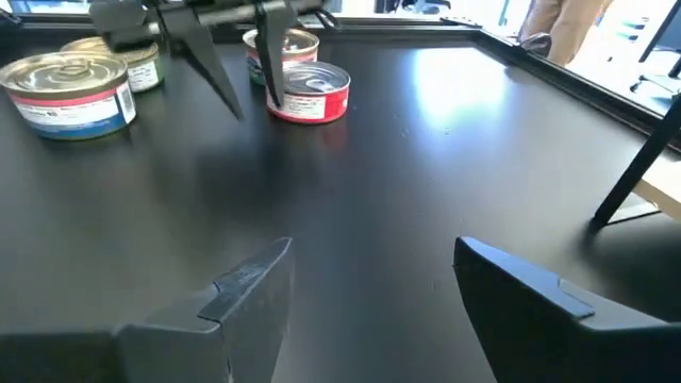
Q1. Could you tell me how far to the left or right the red-sided tuna can @ column 315, row 80 is from the fingers in cm? Tell me briefly.
A1. Probably 4.2 cm to the left.

Q2. How much should the hand move in the plane perpendicular to the gripper's axis to point right at the tin @ column 67, row 86 in cm? Tell me briefly.
A2. Jog 22.6 cm to the left and 3.9 cm up.

Q3. How much distance separates the camera from the tin @ column 67, row 86 in cm? Tell me briefly.
A3. Around 26.3 cm.

Q4. In gripper-forward terms, how far away is the red-sided tuna can @ column 315, row 80 from the tips in cm? Tell me briefly.
A4. Looks like 26.4 cm.

Q5. What's the end-effector-frame vertical offset between the gripper's line and the red-sided tuna can @ column 315, row 80 in cm? Tell me briefly.
A5. Estimate: 3.9 cm up.

